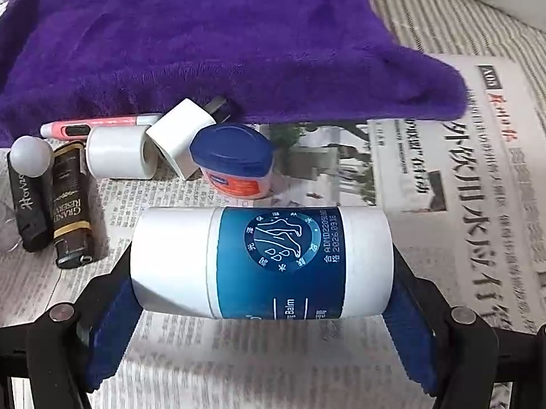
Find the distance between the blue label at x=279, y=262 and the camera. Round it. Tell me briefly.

That's 8 cm.

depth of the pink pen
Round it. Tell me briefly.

Its depth is about 19 cm.

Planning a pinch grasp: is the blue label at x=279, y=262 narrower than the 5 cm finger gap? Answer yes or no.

yes

